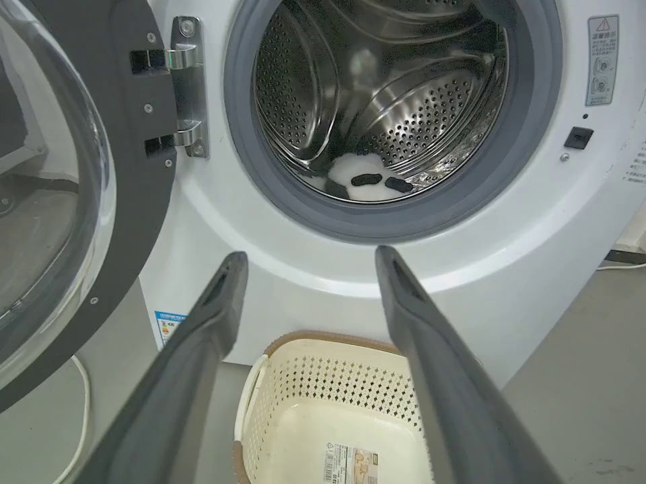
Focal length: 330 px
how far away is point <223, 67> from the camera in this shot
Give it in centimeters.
32.6 centimeters
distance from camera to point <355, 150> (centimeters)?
75.9 centimeters
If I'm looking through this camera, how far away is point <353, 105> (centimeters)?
70.0 centimeters
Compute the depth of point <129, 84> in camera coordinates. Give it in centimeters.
25.8 centimeters
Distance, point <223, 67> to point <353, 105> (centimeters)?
42.5 centimeters
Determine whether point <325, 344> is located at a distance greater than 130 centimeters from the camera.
no
